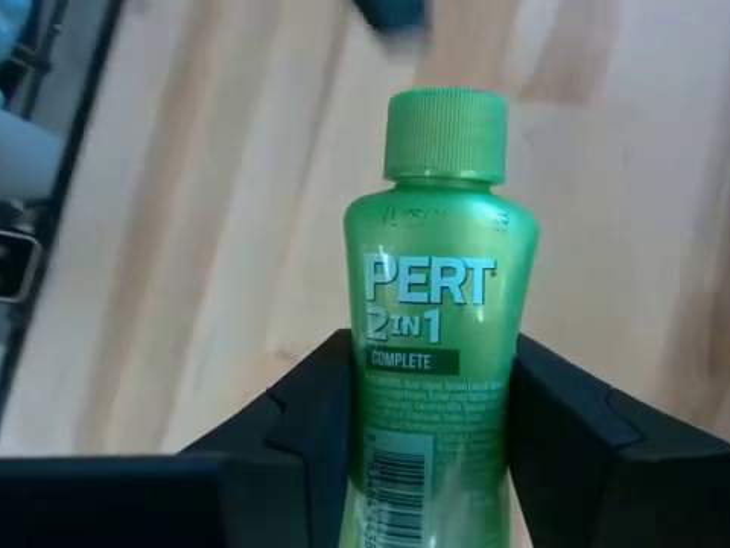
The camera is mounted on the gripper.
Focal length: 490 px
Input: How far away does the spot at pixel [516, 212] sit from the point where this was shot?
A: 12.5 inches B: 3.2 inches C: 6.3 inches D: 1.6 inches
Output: B
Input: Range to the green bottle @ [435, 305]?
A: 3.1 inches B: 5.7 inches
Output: A
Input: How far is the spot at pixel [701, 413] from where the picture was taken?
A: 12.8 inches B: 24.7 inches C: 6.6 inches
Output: C
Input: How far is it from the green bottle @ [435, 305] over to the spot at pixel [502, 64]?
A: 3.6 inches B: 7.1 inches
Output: B
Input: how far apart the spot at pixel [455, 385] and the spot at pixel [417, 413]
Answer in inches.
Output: 0.3 inches.
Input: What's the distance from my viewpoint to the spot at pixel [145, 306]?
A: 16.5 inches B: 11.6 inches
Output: B
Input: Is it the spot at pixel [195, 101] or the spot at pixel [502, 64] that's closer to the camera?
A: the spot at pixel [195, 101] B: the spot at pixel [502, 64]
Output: B
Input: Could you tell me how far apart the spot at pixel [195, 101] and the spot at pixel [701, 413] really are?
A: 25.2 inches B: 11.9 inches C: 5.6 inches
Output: B
